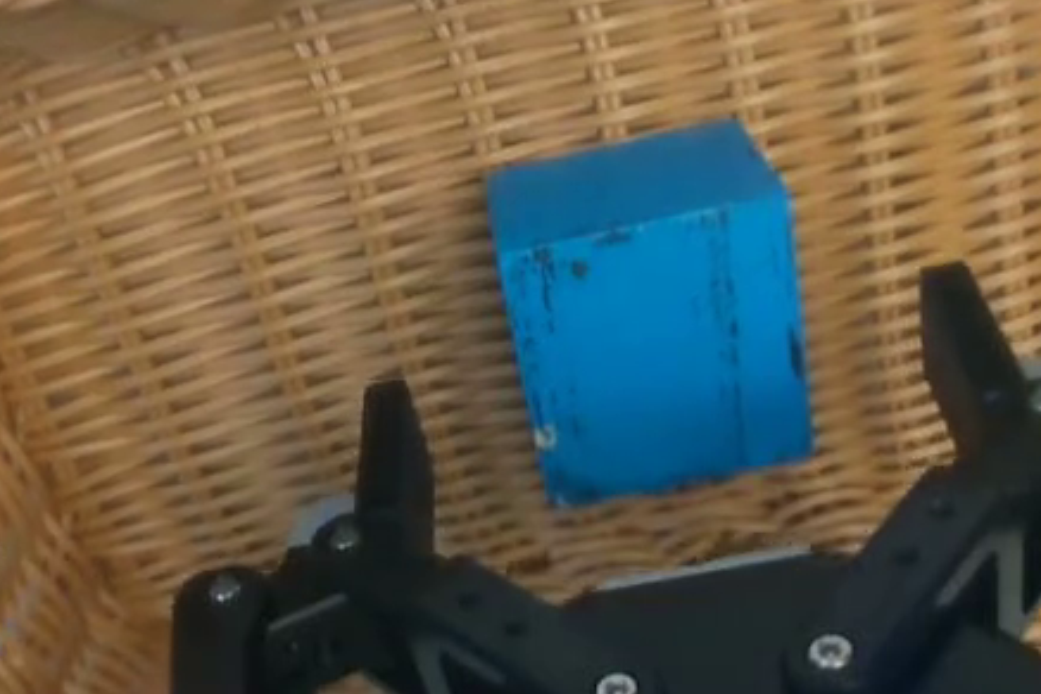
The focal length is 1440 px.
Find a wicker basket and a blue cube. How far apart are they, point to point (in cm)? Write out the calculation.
Wicker basket: pixel (60, 343), depth ~ 30.5 cm
Blue cube: pixel (654, 314), depth ~ 24.9 cm
Gap across the image ~ 11.9 cm
Depth gap = 30.5 - 24.9 = 5.6 cm
Total distance = sqrt(gap across the image**2 + depth gap**2) = sqrt(11.9**2 + 5.6**2) = 13.2 cm
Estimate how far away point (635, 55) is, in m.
0.279
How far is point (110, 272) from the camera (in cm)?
29.6
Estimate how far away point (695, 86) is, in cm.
28.2
